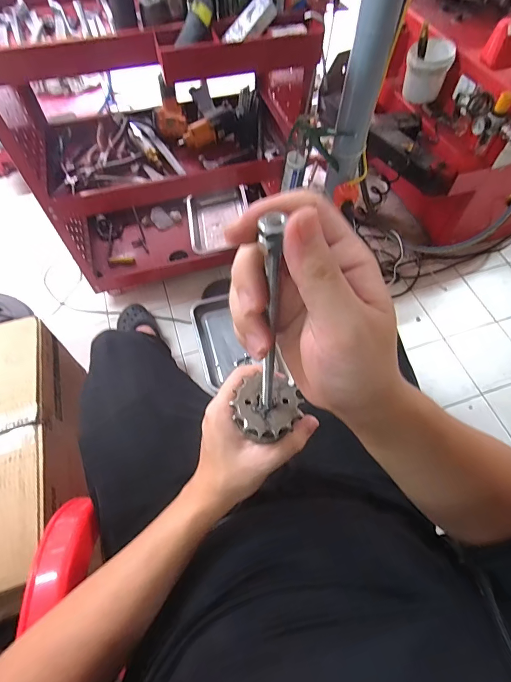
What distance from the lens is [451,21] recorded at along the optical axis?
114.5cm

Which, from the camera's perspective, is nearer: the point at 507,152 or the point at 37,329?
the point at 37,329

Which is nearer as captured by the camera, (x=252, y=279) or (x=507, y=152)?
(x=252, y=279)

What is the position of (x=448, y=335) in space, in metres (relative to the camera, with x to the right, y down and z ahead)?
(0.633, -0.018, 1.187)

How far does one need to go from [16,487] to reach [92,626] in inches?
12.37

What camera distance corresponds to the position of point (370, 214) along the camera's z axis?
51.48 inches

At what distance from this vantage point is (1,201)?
4.985 feet

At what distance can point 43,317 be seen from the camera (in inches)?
47.26

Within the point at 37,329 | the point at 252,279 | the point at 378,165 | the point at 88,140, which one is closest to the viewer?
the point at 252,279

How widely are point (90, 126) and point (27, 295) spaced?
599 millimetres

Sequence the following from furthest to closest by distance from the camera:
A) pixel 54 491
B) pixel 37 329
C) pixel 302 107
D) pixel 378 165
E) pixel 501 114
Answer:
1. pixel 378 165
2. pixel 501 114
3. pixel 302 107
4. pixel 37 329
5. pixel 54 491

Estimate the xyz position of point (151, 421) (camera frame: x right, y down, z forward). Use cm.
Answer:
(-12.6, 9.8, 43.8)

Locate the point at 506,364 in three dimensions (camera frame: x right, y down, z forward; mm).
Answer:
(797, 76, 1148)

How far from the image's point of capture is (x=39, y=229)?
1.445 meters

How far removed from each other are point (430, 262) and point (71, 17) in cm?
122.9

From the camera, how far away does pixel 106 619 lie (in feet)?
0.867

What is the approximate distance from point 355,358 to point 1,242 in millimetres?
1644

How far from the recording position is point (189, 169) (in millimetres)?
1058

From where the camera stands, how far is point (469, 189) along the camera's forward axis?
3.821ft

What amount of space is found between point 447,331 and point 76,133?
1.292m

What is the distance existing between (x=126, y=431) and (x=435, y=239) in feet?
4.362

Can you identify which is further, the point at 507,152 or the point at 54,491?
the point at 507,152

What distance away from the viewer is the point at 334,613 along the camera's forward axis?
0.236 metres
